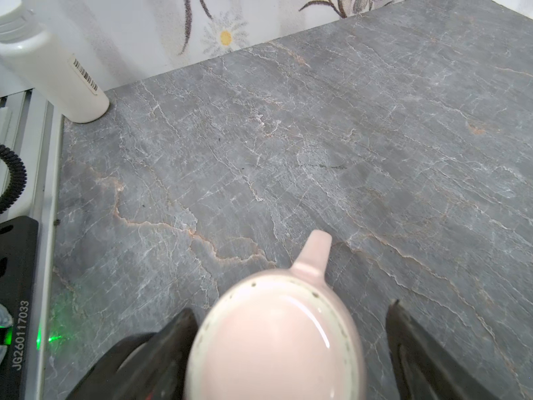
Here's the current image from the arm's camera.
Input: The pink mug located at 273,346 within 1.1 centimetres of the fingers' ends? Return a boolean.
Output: false
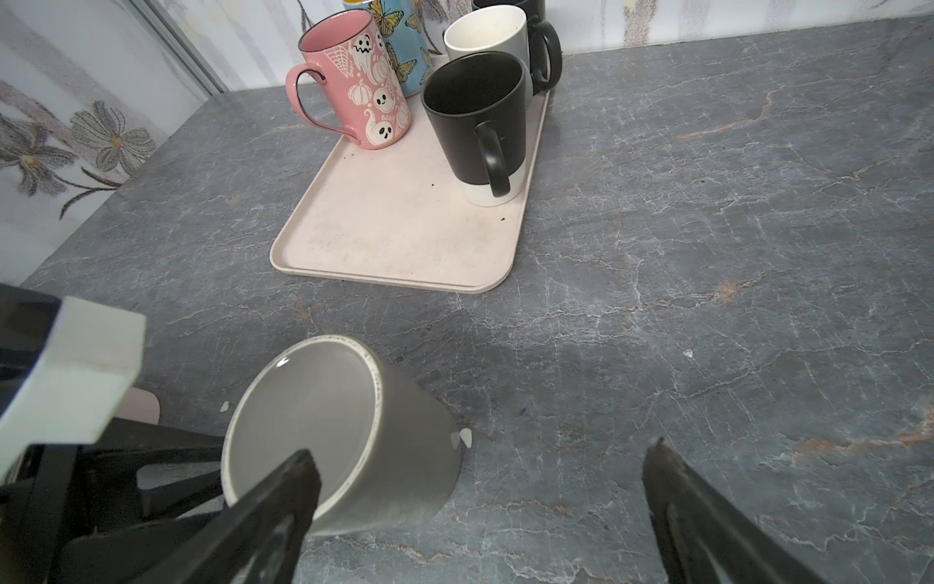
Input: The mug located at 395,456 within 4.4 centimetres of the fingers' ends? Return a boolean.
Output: false
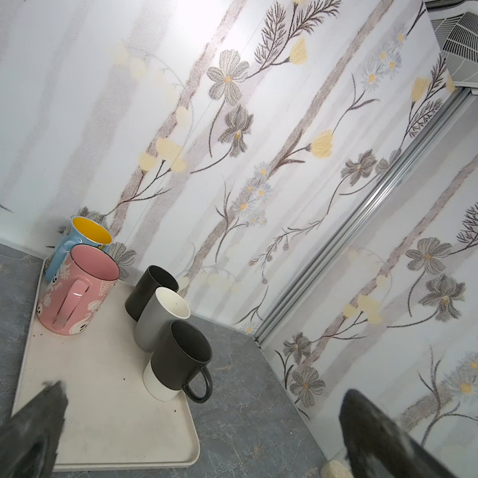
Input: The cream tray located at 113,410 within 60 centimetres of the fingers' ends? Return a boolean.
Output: true
